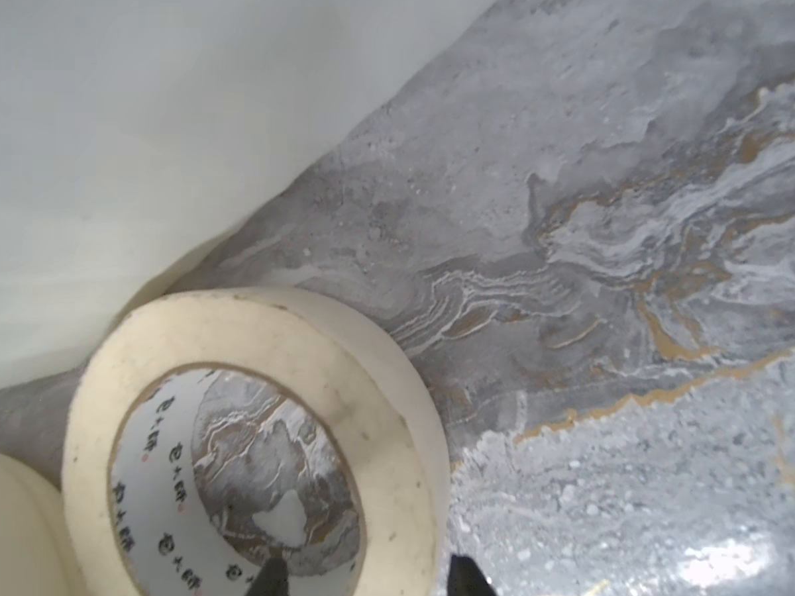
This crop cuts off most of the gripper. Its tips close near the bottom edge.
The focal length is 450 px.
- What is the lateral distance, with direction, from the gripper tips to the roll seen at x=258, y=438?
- Maybe 1.6 inches to the left.
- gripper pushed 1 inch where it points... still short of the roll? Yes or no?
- yes
